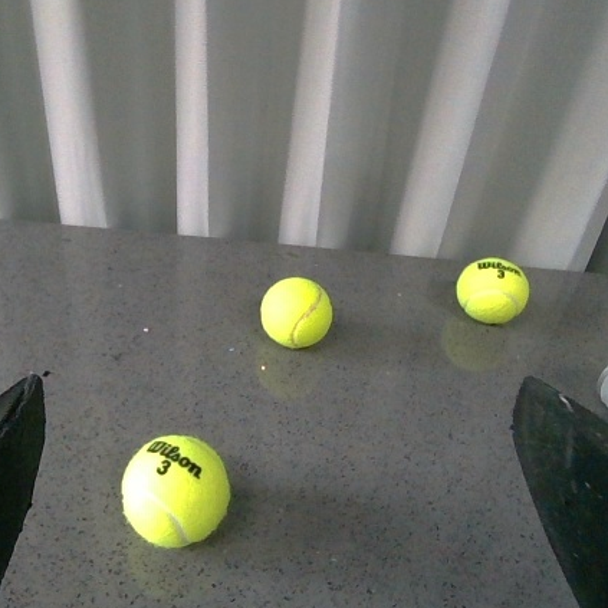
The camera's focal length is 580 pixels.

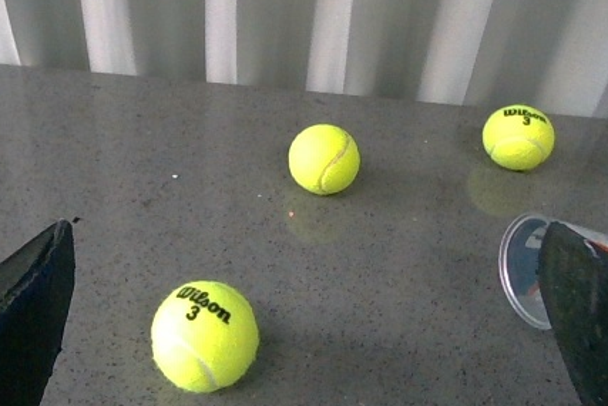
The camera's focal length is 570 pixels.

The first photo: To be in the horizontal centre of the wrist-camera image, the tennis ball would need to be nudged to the right.
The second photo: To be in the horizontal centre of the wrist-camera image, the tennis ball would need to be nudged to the right.
